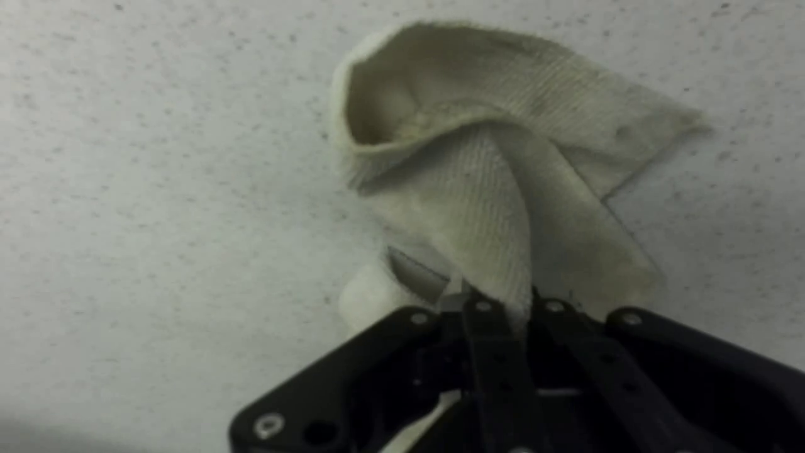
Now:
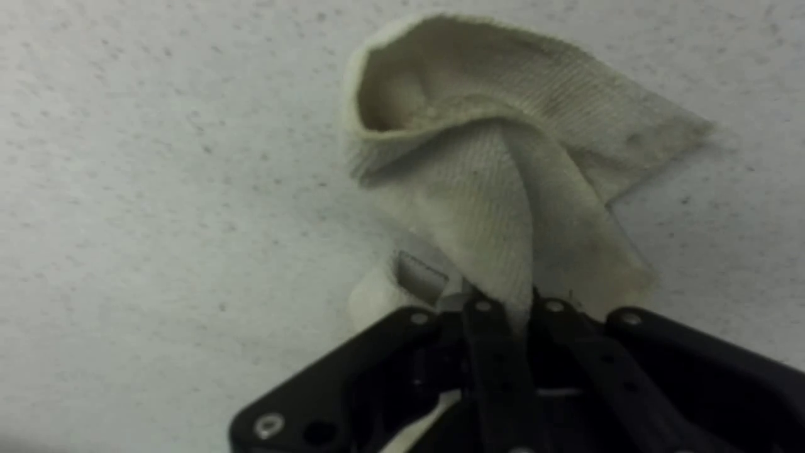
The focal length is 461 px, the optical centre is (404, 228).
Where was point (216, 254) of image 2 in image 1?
[326, 244]
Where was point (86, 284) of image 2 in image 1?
[197, 282]
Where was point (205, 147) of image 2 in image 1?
[320, 132]
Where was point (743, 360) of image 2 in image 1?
on the gripper
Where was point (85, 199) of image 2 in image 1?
[199, 195]
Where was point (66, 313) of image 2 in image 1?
[177, 313]
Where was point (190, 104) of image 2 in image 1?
[306, 87]
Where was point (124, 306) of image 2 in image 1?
[232, 303]
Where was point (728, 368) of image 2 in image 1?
on the gripper
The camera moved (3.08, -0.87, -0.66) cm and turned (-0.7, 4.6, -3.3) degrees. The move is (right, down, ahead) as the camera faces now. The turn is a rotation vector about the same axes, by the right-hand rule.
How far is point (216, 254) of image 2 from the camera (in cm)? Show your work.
Same point in image 1: (326, 244)
Lens distortion: small
Corrected for the turn = (326, 244) rotated by (0.7, -4.6, 3.3) degrees = (287, 233)
Shift in x = 287 − 216 = 71 px
Pixels from centre = 287 − 404 = -117 px
Depth = (focal length × move right − pixels from centre × move ahead) ÷ shift = (461 × 3.08 − (-117) × (-0.66)) ÷ 71 = (1419.88 − 77.22) ÷ 71 = 1342.66 ÷ 71 = 18.9 cm
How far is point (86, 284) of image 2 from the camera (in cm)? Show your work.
Same point in image 1: (197, 282)
Lens distortion: small
Corrected for the turn = (197, 282) rotated by (0.7, -4.6, 3.3) degrees = (148, 265)
Shift in x = 148 − 86 = 62 px
Pixels from centre = 148 − 404 = -256 px
Depth = (focal length × move right − pixels from centre × move ahead) ÷ shift = (461 × 3.08 − (-256) × (-0.66)) ÷ 62 = (1419.88 − 168.96) ÷ 62 = 1250.92 ÷ 62 = 20.2 cm
